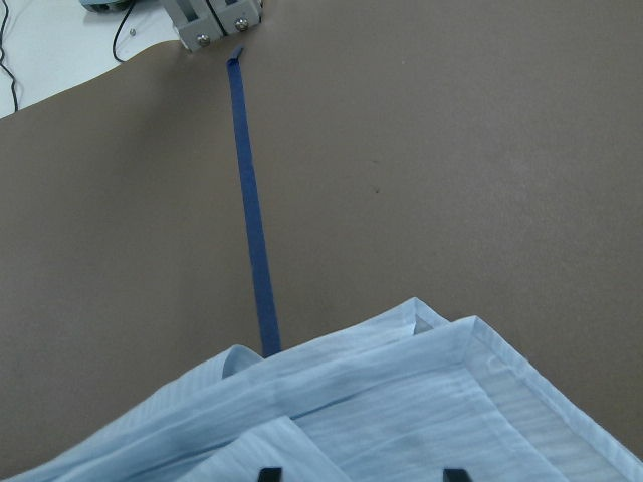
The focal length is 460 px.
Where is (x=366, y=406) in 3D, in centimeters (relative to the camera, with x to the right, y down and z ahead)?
(1.9, 7.3, 20.4)

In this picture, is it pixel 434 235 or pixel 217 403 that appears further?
pixel 434 235

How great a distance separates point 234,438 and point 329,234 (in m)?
0.112

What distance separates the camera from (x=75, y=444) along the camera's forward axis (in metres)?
0.238

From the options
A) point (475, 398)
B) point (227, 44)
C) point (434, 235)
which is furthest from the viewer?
point (227, 44)

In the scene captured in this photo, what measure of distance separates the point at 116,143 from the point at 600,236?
323mm

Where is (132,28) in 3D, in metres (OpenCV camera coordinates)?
(-0.264, -0.292, 0.641)

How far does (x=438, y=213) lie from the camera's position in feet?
0.792

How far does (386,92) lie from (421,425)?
0.198 m

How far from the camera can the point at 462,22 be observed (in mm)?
305

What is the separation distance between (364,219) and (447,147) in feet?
0.206

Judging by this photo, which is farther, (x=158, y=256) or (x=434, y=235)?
(x=158, y=256)

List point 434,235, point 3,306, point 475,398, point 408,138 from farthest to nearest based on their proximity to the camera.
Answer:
1. point 3,306
2. point 408,138
3. point 434,235
4. point 475,398

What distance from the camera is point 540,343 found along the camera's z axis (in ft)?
0.646

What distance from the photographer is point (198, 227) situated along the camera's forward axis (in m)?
0.285

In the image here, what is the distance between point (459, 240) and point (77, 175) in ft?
0.917

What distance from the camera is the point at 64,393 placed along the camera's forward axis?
10.04 inches

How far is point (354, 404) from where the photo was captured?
205 millimetres

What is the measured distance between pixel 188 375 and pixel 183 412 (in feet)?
0.066

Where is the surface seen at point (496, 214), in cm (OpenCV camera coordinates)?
(8.7, -1.3, 23.2)

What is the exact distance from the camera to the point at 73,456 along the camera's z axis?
213 mm

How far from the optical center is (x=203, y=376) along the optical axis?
0.219m

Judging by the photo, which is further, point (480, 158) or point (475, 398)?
point (480, 158)
